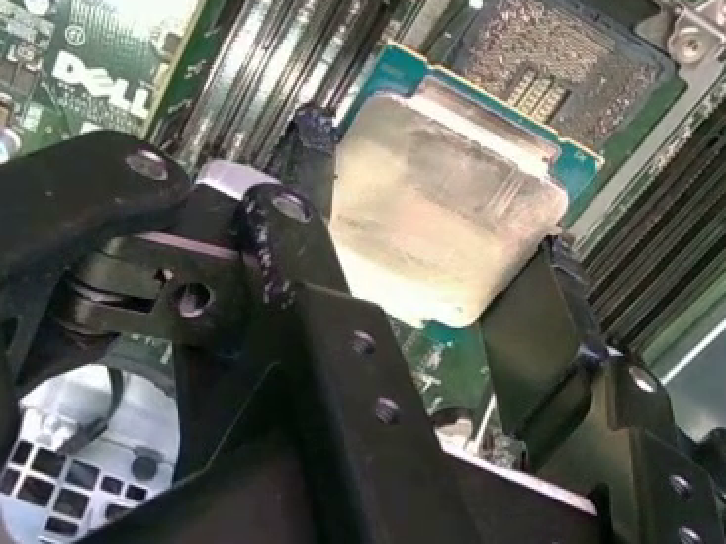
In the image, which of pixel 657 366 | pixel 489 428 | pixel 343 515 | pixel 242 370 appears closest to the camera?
pixel 343 515

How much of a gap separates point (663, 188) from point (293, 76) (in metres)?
0.106

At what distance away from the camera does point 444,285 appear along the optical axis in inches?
6.02

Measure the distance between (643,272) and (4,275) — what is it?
19.9 cm

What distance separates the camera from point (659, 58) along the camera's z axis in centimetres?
19.5

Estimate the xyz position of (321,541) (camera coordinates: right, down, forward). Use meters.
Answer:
(-0.004, 0.024, 0.069)

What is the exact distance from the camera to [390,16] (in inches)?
7.56

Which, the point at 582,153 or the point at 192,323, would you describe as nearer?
the point at 192,323

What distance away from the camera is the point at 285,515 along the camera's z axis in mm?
70

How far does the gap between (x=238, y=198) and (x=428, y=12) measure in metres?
0.096

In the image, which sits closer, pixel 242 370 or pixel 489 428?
pixel 242 370

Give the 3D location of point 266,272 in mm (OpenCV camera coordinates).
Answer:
(-12, 0, 98)

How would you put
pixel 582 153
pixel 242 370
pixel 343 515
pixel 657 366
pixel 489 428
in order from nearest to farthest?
pixel 343 515, pixel 242 370, pixel 582 153, pixel 657 366, pixel 489 428

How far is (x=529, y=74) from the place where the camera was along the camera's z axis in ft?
0.651

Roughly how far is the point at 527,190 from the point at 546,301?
0.020 metres

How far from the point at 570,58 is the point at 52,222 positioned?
0.485 feet

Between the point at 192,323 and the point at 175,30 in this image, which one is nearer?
the point at 192,323

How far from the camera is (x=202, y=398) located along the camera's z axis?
105mm

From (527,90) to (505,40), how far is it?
0.048 feet

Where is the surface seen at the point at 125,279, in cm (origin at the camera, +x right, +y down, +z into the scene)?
(-3.0, 0.1, 10.0)

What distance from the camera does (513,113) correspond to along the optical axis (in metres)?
0.139

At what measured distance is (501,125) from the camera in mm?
138

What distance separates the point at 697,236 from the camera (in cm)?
22.7
